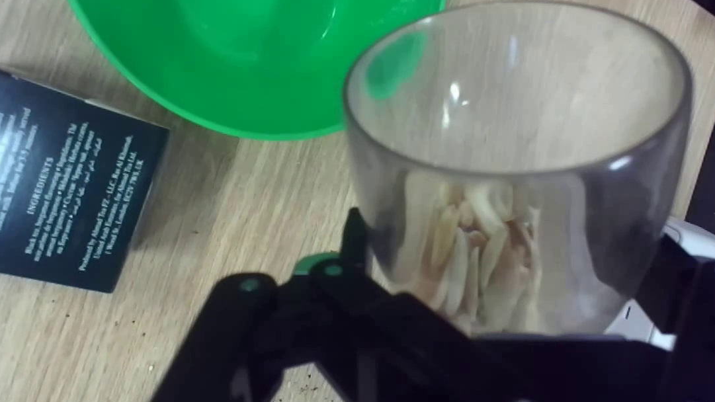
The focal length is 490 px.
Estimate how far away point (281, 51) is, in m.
0.27
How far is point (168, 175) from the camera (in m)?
0.26
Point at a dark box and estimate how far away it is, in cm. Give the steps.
Location: (70, 187)
Endpoints: (14, 276), (77, 98)
Size in the image = √((77 - 14)² + (276 - 98)²) = 189 px
Actual size ≈ 7.0 cm
Distance from the camera = focal length · actual size / size in the image = 490 · 7.0 / 189 = 18.1 cm
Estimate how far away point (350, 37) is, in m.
0.27
